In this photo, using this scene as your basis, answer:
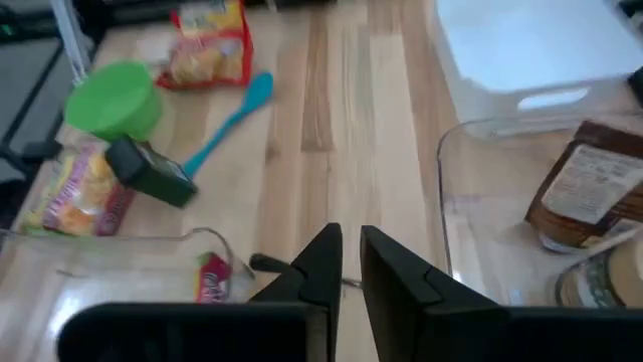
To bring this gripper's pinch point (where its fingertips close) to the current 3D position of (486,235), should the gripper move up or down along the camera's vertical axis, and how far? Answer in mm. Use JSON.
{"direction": "down", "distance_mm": 31}

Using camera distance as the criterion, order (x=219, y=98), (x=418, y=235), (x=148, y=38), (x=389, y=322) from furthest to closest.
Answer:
(x=148, y=38) > (x=219, y=98) > (x=418, y=235) > (x=389, y=322)

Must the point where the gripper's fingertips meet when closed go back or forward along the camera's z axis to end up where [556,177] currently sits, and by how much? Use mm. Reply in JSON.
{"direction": "forward", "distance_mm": 126}

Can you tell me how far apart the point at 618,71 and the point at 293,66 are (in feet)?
1.133

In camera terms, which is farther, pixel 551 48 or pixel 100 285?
pixel 551 48

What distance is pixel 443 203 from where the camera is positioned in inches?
12.81

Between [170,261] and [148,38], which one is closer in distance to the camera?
[170,261]

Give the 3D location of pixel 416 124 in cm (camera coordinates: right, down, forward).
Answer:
(11.0, -6.7, 37.5)

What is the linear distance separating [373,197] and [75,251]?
1.129ft

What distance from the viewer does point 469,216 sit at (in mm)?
315

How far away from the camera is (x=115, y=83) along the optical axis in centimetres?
46.0

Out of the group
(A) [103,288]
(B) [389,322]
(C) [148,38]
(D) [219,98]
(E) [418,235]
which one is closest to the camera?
(B) [389,322]

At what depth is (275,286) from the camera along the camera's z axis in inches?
2.56

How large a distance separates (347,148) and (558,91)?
0.667 feet

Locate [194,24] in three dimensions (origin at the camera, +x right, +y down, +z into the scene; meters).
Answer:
(-0.172, -0.214, 0.441)

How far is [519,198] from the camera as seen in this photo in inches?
12.38

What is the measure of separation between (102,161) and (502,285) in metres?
0.435

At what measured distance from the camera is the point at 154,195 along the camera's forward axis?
0.338 metres

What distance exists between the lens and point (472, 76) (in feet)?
0.972

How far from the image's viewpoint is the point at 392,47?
438 mm

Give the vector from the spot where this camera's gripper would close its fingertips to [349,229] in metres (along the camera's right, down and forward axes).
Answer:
(0.018, 0.029, 0.221)

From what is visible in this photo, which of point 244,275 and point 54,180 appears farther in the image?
point 54,180

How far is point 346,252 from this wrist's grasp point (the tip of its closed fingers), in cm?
21.7

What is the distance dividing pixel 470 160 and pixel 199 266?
28.0cm

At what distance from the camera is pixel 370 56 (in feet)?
1.436

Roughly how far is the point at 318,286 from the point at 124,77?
509mm

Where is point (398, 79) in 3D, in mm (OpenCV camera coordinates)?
(97, -129, 410)
